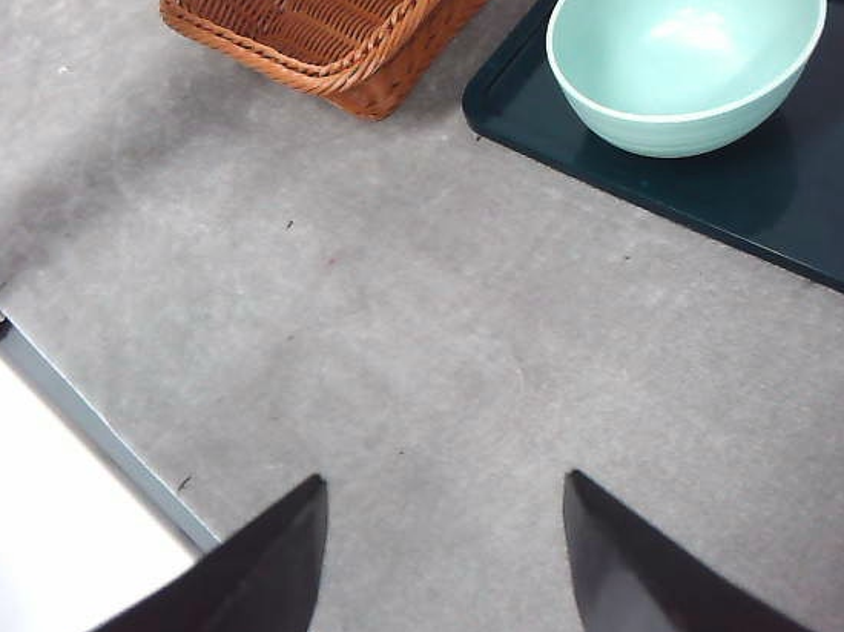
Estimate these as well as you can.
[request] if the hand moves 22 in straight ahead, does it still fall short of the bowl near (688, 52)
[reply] nope
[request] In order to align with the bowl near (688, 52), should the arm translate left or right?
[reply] right
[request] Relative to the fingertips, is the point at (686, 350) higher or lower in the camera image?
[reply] higher
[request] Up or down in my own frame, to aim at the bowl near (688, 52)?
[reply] up
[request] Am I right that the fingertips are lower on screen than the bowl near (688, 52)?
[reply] yep
